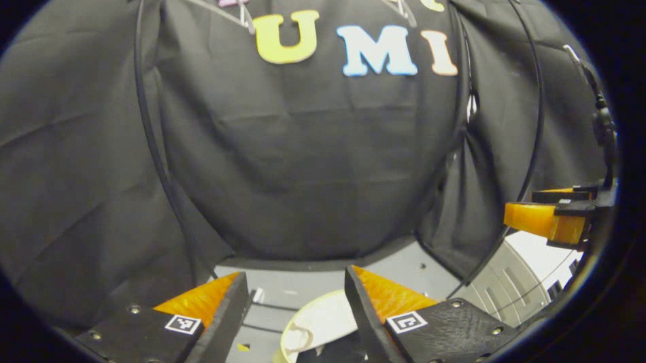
### From the camera, how far is the spot at (160, 68)?
about 67.8 centimeters

### Camera-to-spot at (364, 10) range?
about 73.1 centimeters

### How far does the spot at (243, 107) lie from the point of view of this shot?
about 85.3 centimeters

### What distance is the spot at (287, 28) from the camera at?
about 74.4 centimeters

### What depth does the camera see the spot at (289, 203) at?
about 104.0 centimeters

